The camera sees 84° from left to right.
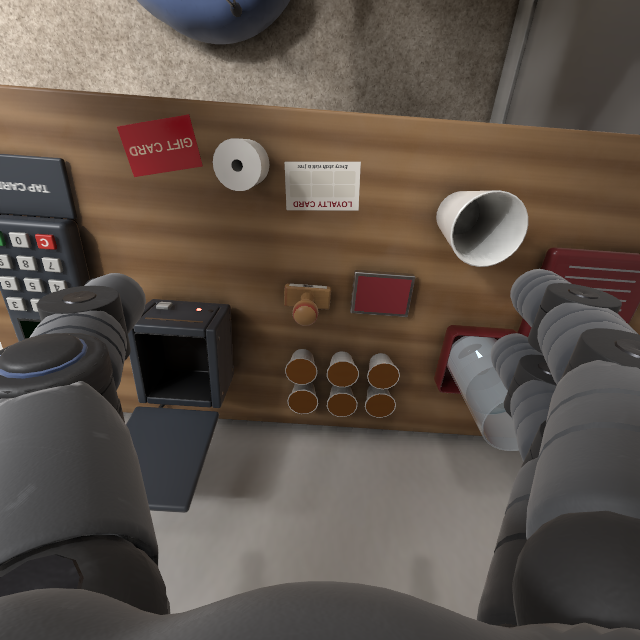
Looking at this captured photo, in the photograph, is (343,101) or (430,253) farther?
(343,101)

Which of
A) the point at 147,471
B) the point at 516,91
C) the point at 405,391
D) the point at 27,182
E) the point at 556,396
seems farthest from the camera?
the point at 516,91

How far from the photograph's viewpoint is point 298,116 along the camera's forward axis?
39.4 centimetres

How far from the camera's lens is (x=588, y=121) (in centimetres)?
74.2

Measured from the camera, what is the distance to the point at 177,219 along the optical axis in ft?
1.465

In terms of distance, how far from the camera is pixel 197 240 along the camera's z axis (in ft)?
1.503

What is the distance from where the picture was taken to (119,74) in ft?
3.717

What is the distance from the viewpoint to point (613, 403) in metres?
0.064

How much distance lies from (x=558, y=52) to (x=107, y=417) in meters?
1.203

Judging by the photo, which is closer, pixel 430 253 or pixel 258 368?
pixel 430 253

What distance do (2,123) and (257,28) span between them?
88.9 centimetres

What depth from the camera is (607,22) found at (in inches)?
27.93

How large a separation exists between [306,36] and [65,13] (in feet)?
2.390

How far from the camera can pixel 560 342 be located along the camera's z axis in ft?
0.328

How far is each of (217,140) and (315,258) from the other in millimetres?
178

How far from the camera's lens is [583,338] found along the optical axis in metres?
0.087

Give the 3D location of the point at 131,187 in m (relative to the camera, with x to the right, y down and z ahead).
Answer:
(-0.229, -0.161, 0.431)

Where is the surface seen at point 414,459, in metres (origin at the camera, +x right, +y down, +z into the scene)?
(0.146, 0.216, 0.547)

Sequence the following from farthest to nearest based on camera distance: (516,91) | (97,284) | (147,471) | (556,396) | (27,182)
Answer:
(516,91) → (27,182) → (147,471) → (97,284) → (556,396)

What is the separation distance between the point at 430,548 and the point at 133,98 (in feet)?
2.035

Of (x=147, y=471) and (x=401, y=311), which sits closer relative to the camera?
(x=147, y=471)

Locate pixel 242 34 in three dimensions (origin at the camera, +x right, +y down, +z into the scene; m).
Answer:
(-0.222, -0.817, 1.013)

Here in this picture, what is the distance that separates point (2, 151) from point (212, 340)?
0.330m
